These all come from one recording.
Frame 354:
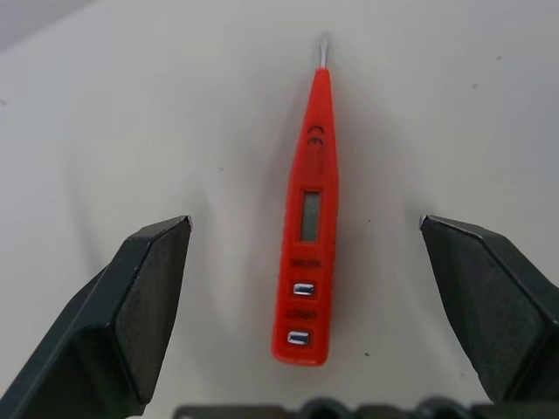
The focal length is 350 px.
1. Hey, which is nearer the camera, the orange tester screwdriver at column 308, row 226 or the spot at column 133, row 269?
the spot at column 133, row 269
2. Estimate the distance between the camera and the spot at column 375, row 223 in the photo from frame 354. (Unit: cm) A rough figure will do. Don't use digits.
eleven centimetres
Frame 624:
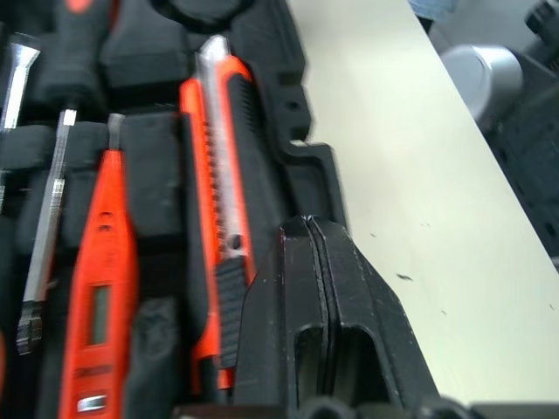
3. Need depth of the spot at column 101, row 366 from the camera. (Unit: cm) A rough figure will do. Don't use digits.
nine centimetres
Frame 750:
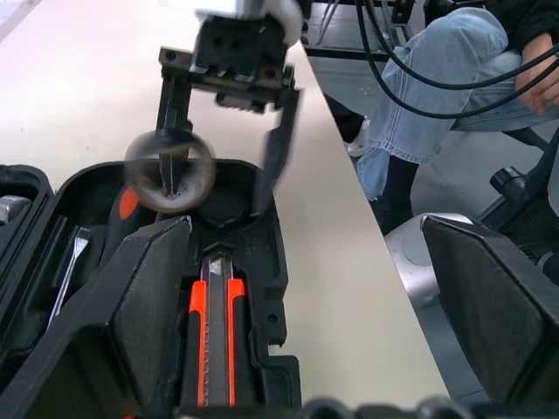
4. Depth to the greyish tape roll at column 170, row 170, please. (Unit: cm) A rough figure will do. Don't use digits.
twenty centimetres
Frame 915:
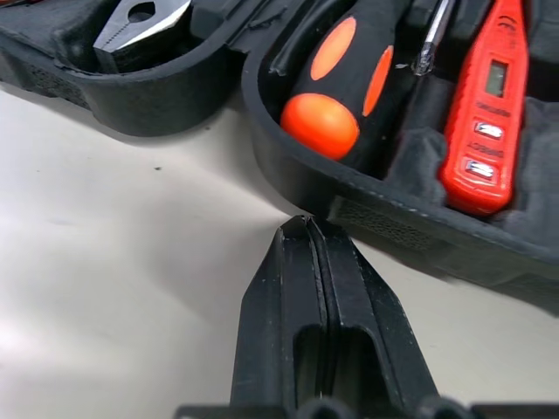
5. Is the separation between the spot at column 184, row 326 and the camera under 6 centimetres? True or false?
false
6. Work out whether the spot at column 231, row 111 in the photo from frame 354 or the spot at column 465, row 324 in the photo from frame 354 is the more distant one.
the spot at column 231, row 111 in the photo from frame 354
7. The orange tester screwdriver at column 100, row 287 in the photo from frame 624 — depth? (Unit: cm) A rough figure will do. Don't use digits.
ten centimetres
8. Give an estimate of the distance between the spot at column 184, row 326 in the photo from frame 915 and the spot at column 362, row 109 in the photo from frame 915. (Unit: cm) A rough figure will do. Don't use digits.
seven centimetres
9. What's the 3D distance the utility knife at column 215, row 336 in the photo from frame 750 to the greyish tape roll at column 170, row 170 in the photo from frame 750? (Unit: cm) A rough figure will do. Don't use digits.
ten centimetres
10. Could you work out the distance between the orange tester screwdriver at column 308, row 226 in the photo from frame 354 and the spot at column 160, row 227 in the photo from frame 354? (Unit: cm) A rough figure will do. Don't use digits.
four centimetres
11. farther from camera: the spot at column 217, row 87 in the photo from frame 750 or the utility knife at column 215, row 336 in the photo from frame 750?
the spot at column 217, row 87 in the photo from frame 750
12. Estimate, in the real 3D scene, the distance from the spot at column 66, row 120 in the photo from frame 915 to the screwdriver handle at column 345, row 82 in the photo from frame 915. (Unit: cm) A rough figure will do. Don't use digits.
nine centimetres
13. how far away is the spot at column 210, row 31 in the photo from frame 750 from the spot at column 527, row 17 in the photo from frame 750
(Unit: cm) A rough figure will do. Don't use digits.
ninety centimetres
